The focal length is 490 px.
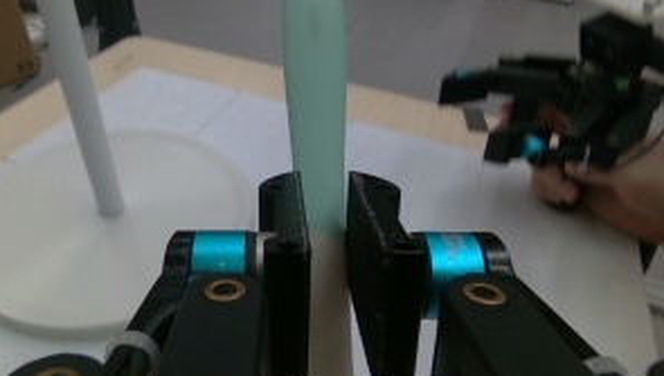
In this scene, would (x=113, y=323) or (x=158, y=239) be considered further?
(x=158, y=239)

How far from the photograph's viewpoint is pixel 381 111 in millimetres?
534

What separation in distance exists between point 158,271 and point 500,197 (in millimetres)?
279

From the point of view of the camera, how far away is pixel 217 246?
84 millimetres

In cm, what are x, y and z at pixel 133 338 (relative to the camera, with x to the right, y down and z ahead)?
(-2.7, 2.1, 6.4)

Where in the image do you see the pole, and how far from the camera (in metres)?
[70, 79], 0.271 metres

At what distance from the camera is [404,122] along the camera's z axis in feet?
1.71

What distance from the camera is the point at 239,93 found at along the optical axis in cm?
51.0

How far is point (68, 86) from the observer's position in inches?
10.78

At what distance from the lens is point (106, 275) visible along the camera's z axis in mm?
300

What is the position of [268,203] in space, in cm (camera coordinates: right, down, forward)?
(-1.3, 0.3, 9.7)

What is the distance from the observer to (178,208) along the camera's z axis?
1.166 ft

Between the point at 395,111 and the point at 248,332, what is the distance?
19.44 inches

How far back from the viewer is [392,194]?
99 mm

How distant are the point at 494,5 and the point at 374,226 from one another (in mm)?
2912

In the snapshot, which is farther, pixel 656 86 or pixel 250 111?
pixel 250 111

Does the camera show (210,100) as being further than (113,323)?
Yes
